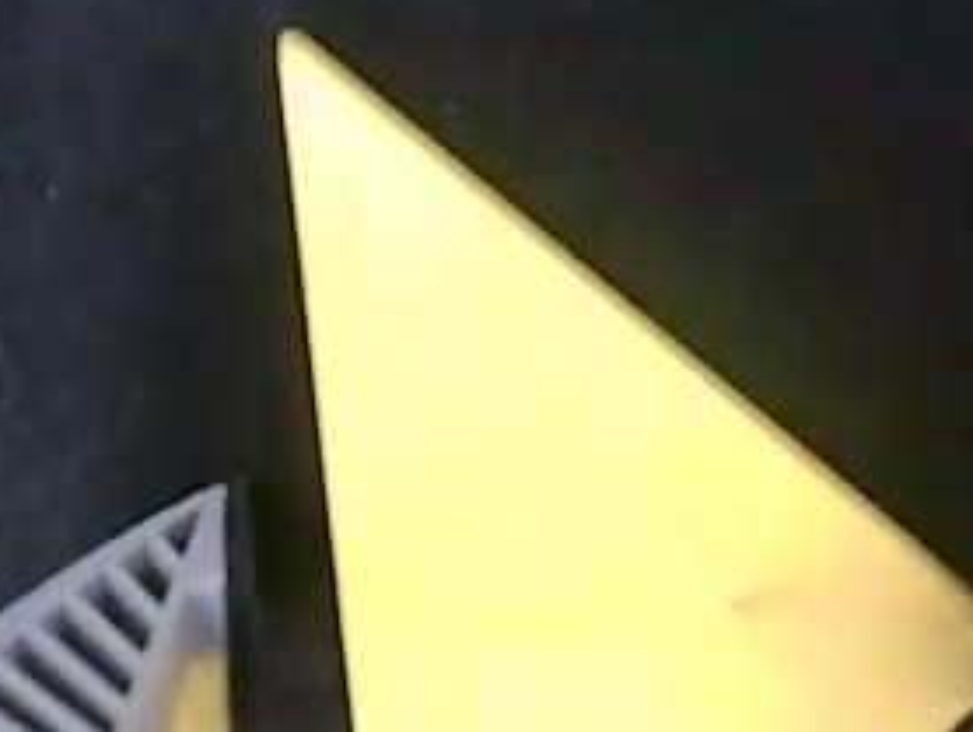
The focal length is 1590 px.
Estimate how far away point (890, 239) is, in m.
0.11
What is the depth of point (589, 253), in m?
0.11
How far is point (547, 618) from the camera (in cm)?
11.4
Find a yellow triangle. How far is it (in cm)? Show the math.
Pixel: (652, 656)
Endpoints: (341, 600), (904, 537)
Apparent size = sqrt((904 - 341)^2 + (600 - 537)^2) = 567 px
True size ≈ 4.0 cm
Depth = focal length * true size / apparent size = 1590 * 4.0 / 567 = 11.2 cm
